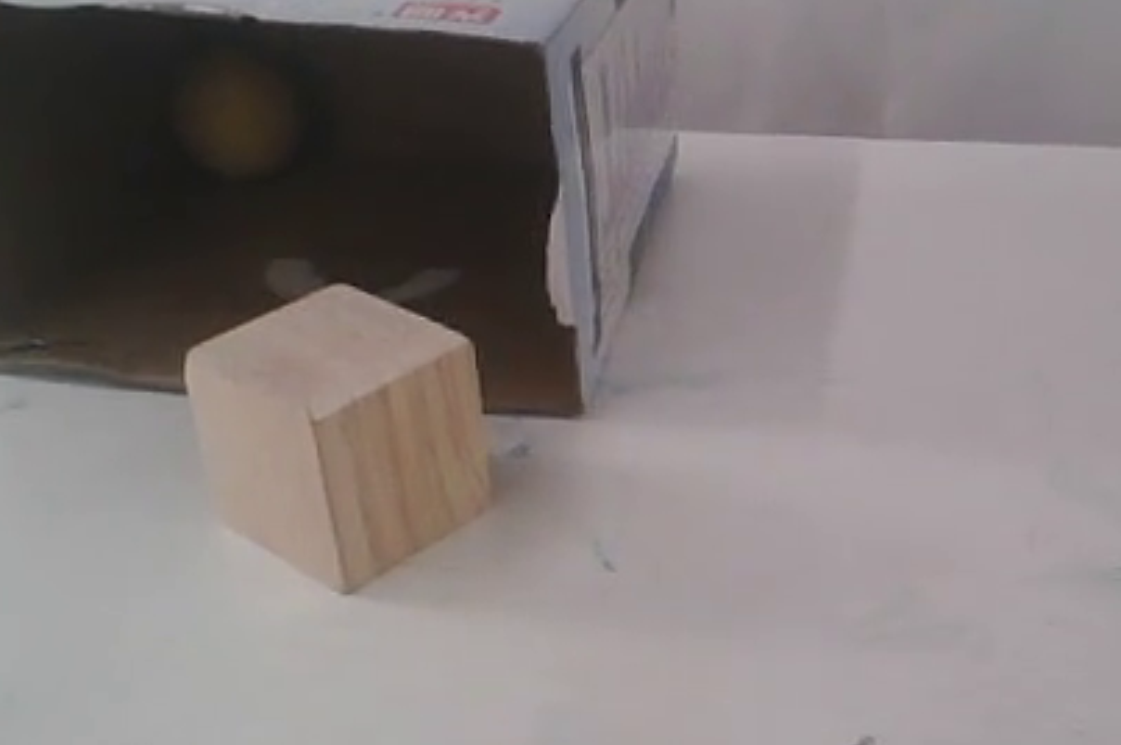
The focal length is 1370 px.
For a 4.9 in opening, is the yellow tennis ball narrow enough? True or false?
true

